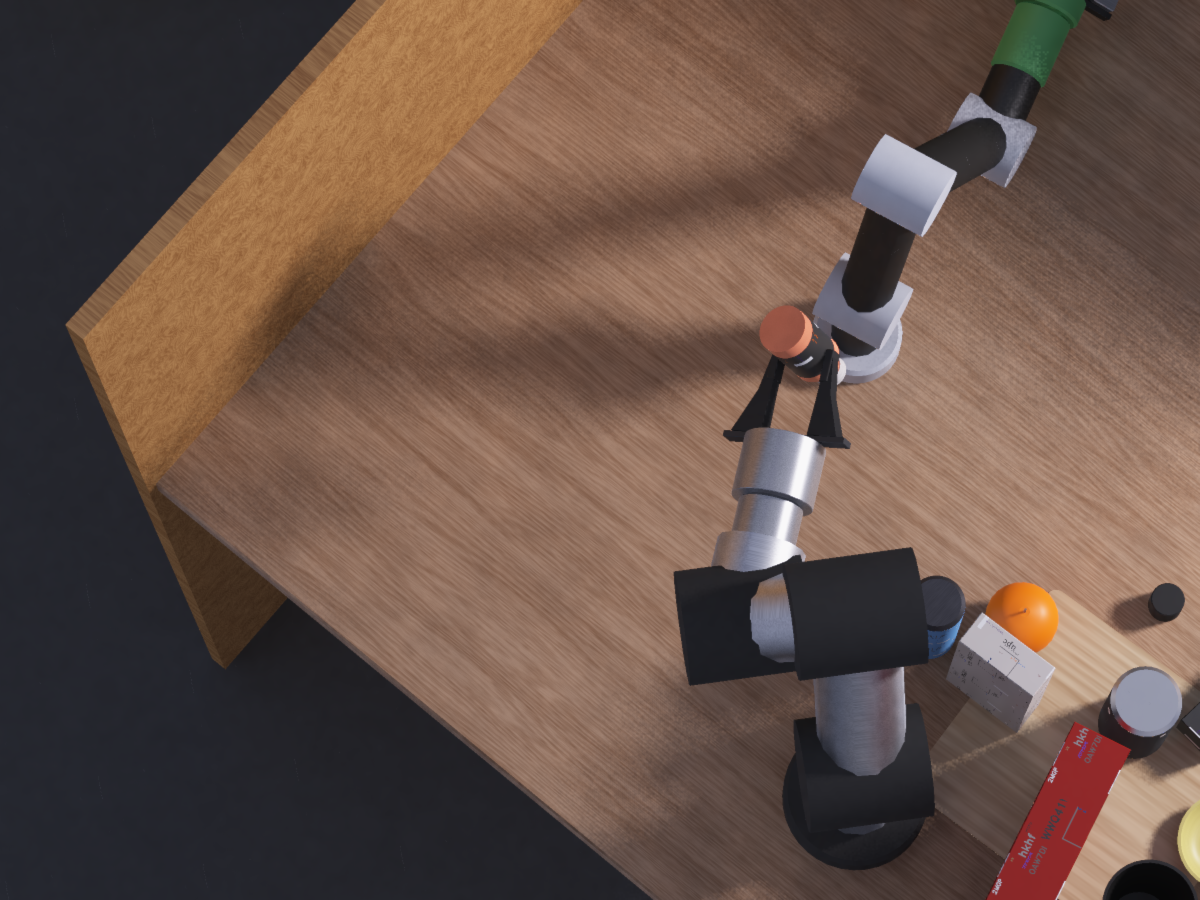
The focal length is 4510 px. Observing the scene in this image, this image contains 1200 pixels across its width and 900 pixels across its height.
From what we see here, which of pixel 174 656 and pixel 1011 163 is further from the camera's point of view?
pixel 174 656

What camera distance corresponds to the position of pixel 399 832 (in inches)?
201.12

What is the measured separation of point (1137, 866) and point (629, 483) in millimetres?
611

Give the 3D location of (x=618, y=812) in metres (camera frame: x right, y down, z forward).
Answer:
(0.017, 0.342, 4.252)

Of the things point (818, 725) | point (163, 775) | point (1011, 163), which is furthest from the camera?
point (163, 775)

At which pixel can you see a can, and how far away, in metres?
(1141, 710), 4.147 metres

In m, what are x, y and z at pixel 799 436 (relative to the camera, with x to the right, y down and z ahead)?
(0.178, -0.012, 4.034)

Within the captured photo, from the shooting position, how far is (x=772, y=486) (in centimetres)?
401.8

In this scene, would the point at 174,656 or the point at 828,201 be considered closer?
the point at 828,201

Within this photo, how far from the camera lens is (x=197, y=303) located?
402.8 cm

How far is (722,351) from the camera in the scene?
436.3cm

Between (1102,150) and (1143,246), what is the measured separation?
10.5 cm

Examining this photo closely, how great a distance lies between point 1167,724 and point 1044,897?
0.918 feet

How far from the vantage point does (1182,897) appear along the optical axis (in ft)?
13.66

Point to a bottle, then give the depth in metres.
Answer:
(798, 343), 4.040 metres

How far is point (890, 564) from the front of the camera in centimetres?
392.0

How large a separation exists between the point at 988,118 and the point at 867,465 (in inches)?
13.83

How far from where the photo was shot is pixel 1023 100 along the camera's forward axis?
4326mm

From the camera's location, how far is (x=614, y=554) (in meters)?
4.31
